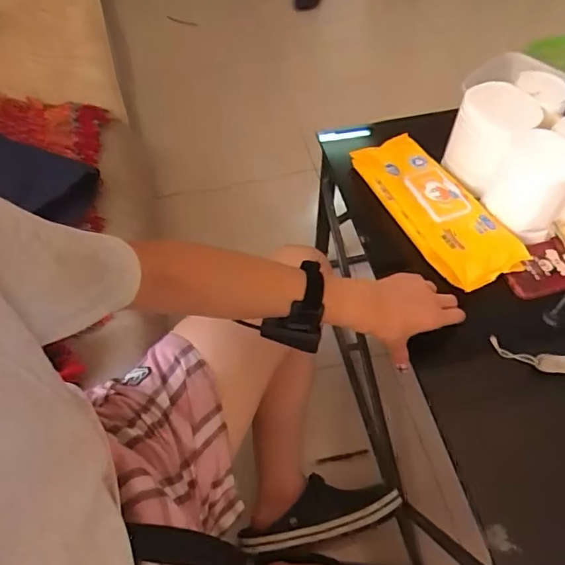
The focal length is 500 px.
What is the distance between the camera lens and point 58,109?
88.2 cm

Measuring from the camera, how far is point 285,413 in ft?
2.62

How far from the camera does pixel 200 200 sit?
1.31 meters

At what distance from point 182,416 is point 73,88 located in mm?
652

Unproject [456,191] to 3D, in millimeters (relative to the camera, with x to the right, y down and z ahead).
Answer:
(257, -134, 739)

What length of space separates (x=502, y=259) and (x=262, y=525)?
0.56m

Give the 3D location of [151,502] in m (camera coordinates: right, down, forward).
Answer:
(-0.126, 0.211, 0.479)

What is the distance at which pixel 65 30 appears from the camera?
85.4 centimetres

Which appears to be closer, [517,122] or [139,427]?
[139,427]

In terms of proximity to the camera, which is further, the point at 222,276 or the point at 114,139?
the point at 114,139

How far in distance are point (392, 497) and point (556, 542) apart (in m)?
0.34

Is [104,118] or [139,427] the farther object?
[104,118]

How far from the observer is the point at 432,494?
963 millimetres

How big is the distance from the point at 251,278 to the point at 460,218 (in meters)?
0.36

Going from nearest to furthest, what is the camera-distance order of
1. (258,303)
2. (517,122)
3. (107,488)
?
(107,488) < (258,303) < (517,122)

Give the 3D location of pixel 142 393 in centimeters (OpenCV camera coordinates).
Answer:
(-16.3, 13.0, 58.2)

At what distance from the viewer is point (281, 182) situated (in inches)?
53.53

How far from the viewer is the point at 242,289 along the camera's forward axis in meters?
0.51

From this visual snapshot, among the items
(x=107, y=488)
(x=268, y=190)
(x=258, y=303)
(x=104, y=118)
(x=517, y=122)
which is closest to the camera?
(x=107, y=488)

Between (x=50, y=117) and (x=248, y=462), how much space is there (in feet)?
2.21

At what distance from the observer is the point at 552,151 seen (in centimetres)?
69.7

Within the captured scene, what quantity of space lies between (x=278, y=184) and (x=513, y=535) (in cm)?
101.1

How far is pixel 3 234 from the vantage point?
13.12 inches
